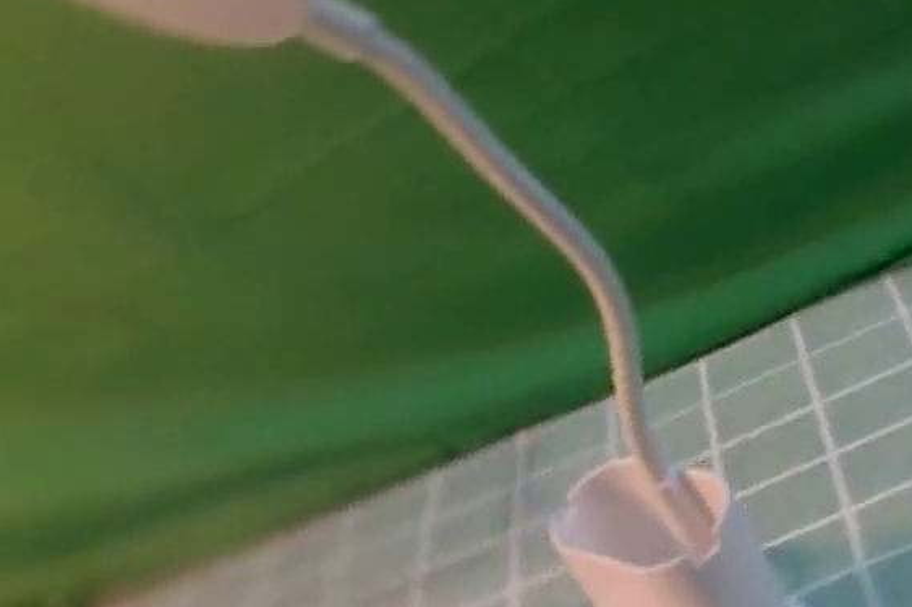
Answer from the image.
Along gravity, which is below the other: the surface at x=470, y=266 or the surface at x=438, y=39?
the surface at x=470, y=266
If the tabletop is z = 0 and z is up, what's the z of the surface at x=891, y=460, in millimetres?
0 millimetres
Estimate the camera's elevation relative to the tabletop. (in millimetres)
338 millimetres
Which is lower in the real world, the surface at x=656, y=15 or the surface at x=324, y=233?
the surface at x=324, y=233
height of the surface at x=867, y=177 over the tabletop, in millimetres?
40 millimetres
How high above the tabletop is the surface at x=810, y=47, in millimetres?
107 millimetres
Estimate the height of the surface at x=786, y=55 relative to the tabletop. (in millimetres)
108 millimetres
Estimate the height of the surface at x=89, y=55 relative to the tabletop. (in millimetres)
241 millimetres
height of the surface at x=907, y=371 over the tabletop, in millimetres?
0 millimetres
